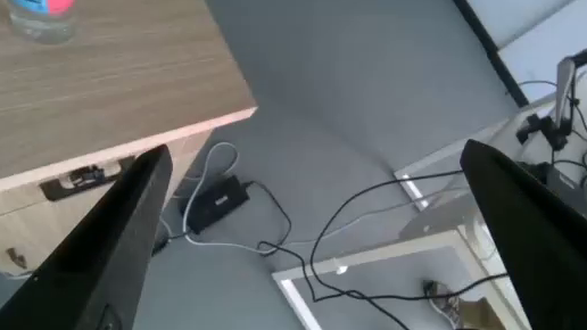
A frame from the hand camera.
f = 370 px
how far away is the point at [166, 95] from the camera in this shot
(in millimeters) Approx. 404 mm
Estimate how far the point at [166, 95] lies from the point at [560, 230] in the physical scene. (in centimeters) Approx. 38.9 cm
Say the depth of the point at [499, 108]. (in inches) Approx. 84.3 in
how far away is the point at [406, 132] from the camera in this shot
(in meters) Approx. 1.706 m
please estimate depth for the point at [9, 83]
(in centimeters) Approx. 33.3 cm
